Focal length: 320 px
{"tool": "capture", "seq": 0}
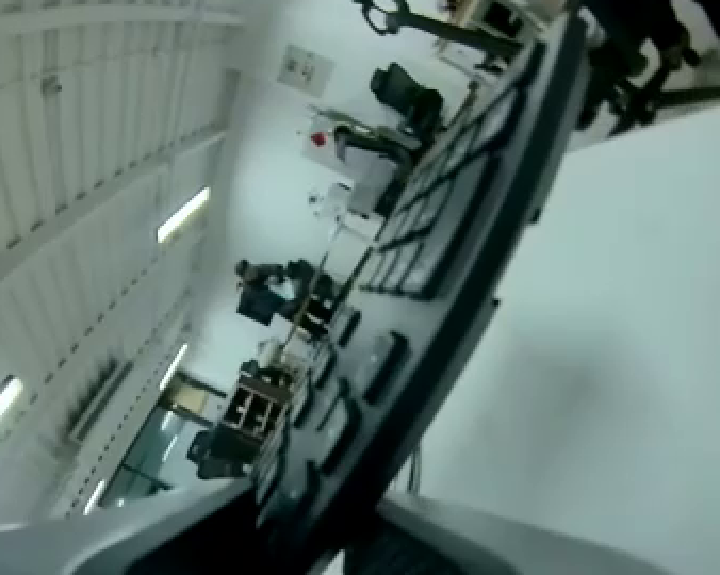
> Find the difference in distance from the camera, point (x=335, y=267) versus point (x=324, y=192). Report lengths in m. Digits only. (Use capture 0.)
1.07
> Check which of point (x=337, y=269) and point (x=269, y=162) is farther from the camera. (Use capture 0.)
point (x=337, y=269)
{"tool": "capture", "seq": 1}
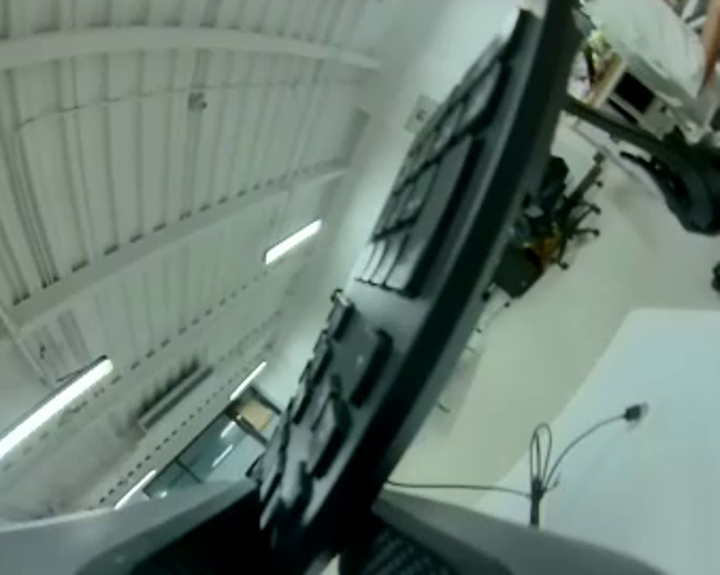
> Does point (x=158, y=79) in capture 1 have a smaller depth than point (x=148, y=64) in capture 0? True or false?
True.
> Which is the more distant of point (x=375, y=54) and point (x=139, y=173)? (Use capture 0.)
point (x=375, y=54)
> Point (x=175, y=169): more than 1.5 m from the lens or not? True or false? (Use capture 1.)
True.
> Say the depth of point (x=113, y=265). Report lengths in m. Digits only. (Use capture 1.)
1.92
